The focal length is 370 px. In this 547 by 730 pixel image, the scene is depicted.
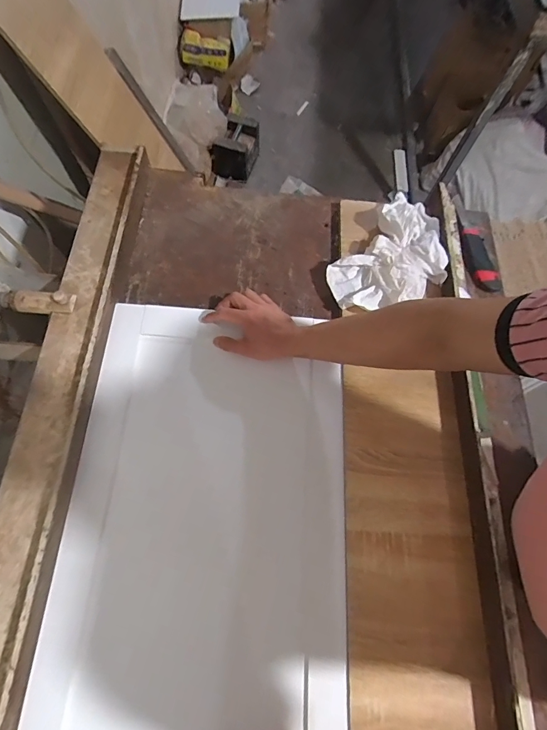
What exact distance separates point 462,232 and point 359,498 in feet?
1.79

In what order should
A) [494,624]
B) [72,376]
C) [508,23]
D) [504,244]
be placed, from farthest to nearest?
[508,23]
[504,244]
[72,376]
[494,624]

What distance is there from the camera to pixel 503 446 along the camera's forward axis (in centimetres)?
61.5

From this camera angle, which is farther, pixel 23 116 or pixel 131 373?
pixel 23 116

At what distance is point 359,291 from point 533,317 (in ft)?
1.13

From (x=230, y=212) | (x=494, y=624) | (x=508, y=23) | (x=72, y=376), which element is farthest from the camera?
(x=508, y=23)

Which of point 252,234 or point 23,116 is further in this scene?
point 23,116

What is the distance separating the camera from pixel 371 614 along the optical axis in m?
0.49

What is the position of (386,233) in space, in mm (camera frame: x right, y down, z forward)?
(206, -239, 672)

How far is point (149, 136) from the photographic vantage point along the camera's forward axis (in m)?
1.24

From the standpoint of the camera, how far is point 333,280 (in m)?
0.67

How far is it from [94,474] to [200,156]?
1606 mm

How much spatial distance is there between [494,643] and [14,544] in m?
0.62

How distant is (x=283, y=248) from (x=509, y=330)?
0.48 metres

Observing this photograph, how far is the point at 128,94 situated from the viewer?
1166 mm

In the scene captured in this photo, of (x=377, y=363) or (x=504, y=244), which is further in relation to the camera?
(x=504, y=244)

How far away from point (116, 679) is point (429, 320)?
1.895 ft

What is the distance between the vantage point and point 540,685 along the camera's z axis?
1.591 ft

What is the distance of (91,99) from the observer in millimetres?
1015

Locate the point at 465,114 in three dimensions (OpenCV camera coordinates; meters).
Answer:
(0.920, -1.200, 1.776)

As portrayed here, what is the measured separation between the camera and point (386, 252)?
64.7cm

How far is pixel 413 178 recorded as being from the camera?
1.84 meters

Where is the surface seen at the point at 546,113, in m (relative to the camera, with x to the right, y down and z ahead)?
(1.377, -1.268, 1.867)
